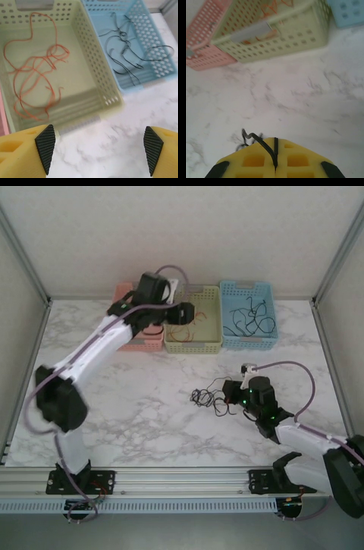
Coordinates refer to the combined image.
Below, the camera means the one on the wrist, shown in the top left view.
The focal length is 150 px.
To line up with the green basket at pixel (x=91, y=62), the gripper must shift left.
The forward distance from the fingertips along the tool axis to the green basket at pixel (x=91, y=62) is 29.0 cm.
